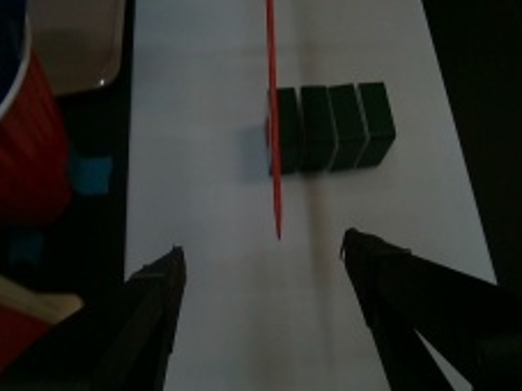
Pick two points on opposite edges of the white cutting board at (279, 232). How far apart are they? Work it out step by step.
Actual span ≈ 27.5 cm
Edges: (127, 235), (478, 229)
Apparent span = √((478 − 127)² + (235 − 229)²) = 351 px
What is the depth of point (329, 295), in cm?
25.9
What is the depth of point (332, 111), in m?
0.26
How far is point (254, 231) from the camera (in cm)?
27.3
